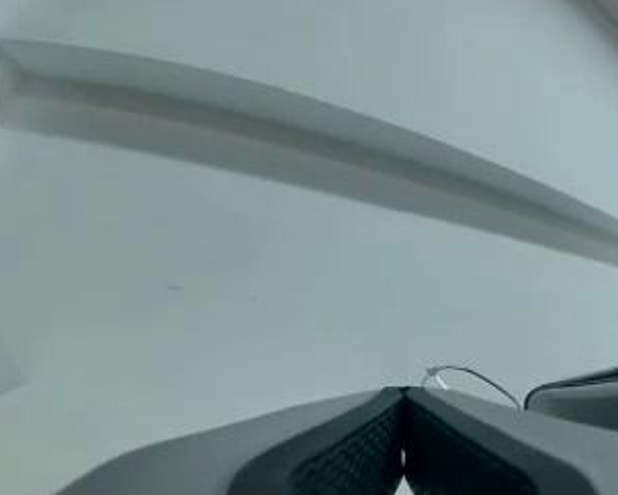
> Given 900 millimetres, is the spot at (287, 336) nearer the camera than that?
yes
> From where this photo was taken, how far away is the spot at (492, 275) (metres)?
about 0.852 metres
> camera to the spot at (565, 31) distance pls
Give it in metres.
about 0.932 metres
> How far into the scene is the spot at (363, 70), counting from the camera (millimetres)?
about 670 millimetres
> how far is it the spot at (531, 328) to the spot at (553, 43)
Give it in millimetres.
about 1220 millimetres
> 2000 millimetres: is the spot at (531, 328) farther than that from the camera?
no
